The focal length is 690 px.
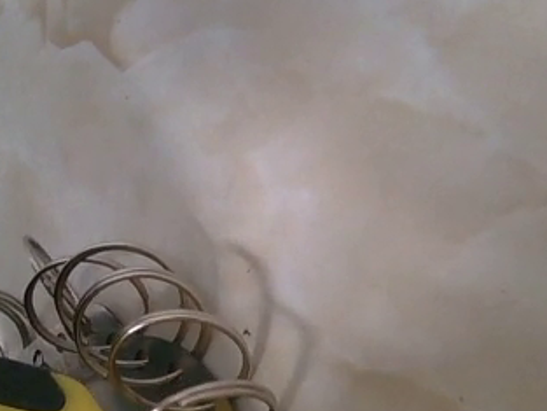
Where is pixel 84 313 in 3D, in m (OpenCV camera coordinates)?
(-0.038, 0.022, 0.137)

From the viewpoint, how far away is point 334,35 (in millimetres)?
110

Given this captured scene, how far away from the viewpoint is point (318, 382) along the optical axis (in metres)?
0.10

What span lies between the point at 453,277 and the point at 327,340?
0.02 meters

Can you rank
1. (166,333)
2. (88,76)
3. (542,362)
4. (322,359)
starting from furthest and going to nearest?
(88,76)
(166,333)
(322,359)
(542,362)

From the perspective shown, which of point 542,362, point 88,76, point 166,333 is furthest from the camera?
point 88,76

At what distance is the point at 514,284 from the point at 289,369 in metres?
0.04

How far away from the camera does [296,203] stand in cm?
11.1

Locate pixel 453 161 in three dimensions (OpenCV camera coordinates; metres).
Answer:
(0.025, -0.006, 0.094)

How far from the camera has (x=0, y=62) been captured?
183 millimetres

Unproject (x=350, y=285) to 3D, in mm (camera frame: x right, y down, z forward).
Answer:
(12, 12, 102)

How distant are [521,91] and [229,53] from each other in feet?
0.18

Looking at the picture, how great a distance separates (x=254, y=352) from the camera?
0.373ft

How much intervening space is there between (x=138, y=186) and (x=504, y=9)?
0.08 meters

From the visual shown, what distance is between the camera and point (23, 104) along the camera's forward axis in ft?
0.57

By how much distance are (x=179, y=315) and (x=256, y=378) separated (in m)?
0.02

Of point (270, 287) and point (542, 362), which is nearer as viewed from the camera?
point (542, 362)

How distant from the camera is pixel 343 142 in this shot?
0.348ft

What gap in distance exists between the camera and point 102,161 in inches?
5.82

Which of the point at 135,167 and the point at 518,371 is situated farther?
the point at 135,167

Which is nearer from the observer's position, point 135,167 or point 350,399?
point 350,399

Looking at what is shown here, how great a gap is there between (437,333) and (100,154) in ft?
0.28

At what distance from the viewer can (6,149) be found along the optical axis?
0.578ft
